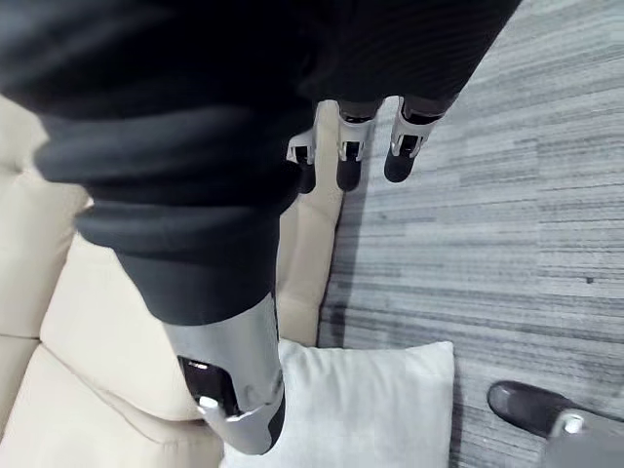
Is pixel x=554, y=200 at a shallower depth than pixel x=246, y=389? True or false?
False.

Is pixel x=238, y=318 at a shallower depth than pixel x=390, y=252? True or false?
True.

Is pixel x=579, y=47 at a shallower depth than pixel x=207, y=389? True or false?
False.

